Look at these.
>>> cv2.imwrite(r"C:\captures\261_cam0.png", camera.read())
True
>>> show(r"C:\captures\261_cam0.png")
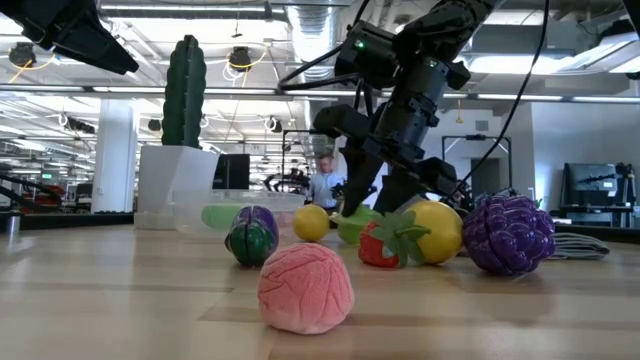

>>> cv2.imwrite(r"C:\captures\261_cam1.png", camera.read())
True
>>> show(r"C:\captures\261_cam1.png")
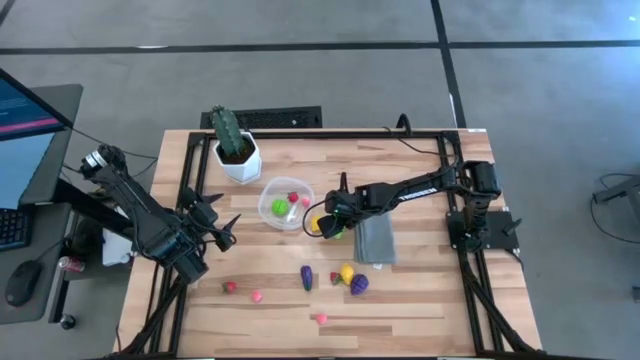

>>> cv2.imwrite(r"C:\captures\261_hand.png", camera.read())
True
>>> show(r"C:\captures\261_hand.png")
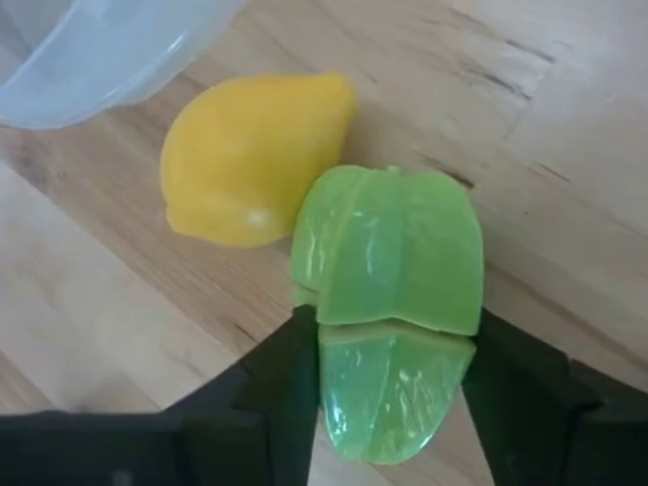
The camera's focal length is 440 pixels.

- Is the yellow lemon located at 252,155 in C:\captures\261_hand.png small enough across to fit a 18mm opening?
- nope
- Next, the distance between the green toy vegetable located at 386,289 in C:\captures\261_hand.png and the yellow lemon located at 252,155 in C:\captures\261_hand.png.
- approx. 44mm
